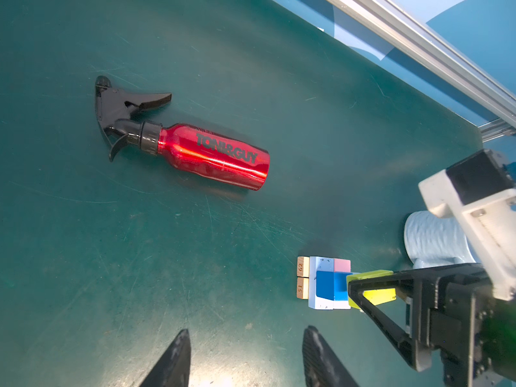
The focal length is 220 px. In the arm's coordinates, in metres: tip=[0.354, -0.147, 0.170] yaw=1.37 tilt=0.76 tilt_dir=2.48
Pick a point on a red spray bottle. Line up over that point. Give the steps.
Red spray bottle: at (212, 155)
Where the gripper would land: (187, 291)
Gap right in the picture ≈ 0.012 m
Gap up in the picture ≈ 0.129 m
Picture right, in the arm's axes = (cos(yaw), sin(yaw)) = (cos(1.37), sin(1.37)) = (0.199, 0.980)
Picture up, in the arm's axes = (-sin(yaw), cos(yaw)) = (-0.980, 0.199)
Move = gap right × picture right + gap up × picture up = 0.012 × (0.199, 0.980) + 0.129 × (-0.980, 0.199) = (-0.124, 0.037) m
Target = tip + move = (0.354, -0.147) + (-0.124, 0.037) = (0.230, -0.110) m
Distance to move = √((-0.124)² + 0.037²) = 0.129 m
Lined up already (within 0.02 m)? 0.129 ≥ 0.02, so no
